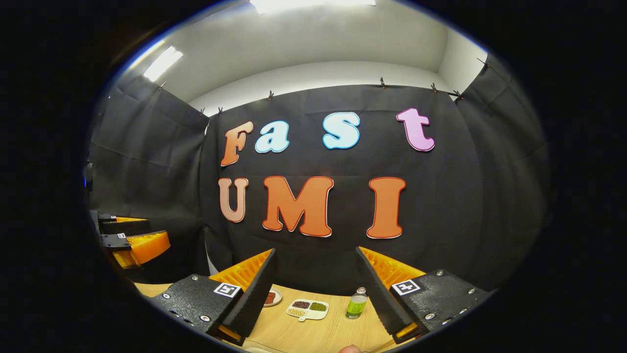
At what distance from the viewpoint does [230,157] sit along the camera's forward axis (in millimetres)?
922

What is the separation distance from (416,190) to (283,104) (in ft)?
3.11

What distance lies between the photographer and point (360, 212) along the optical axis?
64.6 centimetres

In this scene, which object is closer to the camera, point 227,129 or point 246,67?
point 227,129

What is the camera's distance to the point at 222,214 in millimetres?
872

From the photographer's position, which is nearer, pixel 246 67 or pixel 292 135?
pixel 292 135

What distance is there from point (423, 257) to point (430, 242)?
8.6 centimetres

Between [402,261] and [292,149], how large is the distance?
829 mm

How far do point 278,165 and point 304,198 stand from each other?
0.25 meters

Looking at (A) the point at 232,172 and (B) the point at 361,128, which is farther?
(A) the point at 232,172

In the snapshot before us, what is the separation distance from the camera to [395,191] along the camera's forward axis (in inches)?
24.31

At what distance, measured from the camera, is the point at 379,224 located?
24.06 inches

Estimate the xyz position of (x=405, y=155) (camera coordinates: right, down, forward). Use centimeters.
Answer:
(42.2, -12.5, 63.3)

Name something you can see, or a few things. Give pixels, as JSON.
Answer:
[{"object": "green bottle", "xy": [356, 304]}, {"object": "divided dish", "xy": [307, 309]}]

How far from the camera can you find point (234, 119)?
40.12 inches

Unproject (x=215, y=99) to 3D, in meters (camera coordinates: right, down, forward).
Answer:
(-1.839, -1.685, 2.106)

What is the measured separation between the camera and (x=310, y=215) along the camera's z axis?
0.70 metres

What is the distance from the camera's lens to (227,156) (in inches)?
36.90
